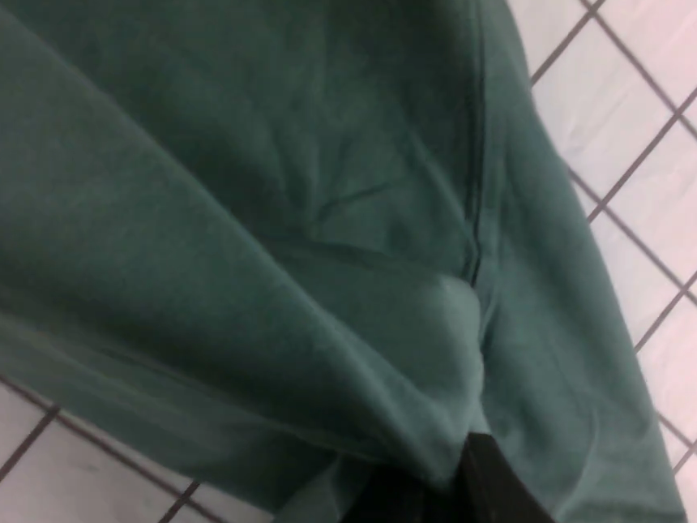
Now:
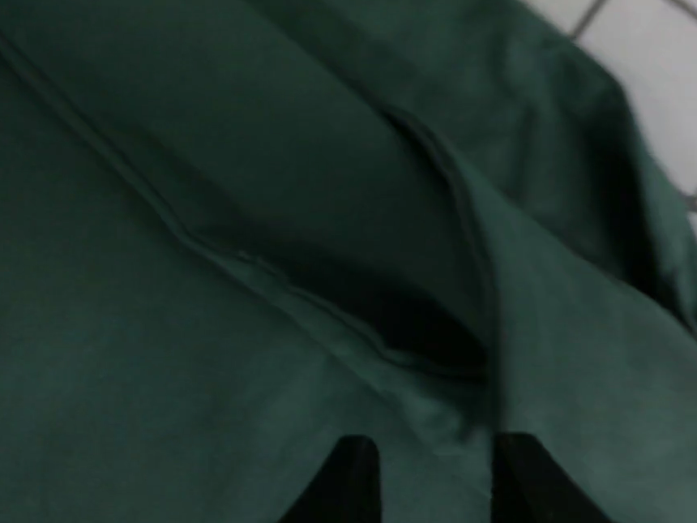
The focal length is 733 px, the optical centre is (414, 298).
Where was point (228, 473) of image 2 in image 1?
out of view
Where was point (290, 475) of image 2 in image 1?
out of view
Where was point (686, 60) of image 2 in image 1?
out of view
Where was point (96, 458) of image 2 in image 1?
out of view
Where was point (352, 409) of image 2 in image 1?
out of view
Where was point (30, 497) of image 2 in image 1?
out of view
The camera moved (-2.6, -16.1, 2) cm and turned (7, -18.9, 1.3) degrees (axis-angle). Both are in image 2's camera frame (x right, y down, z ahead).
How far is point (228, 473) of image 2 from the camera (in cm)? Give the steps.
Same point in image 1: out of view, so can't triangulate
Estimated depth ≈ 21.3 cm
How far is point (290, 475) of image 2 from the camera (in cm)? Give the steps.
Same point in image 1: out of view, so can't triangulate
Estimated depth ≈ 21.4 cm
